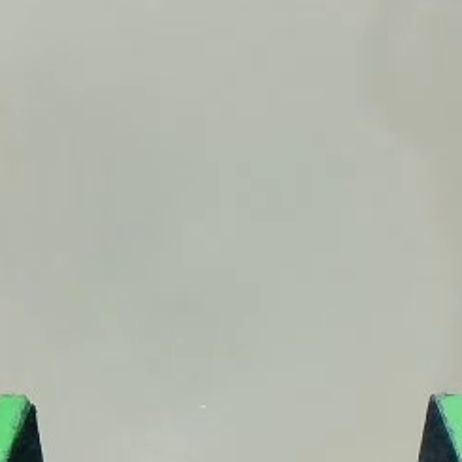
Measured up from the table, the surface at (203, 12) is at 0 centimeters.
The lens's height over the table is 57 centimeters.
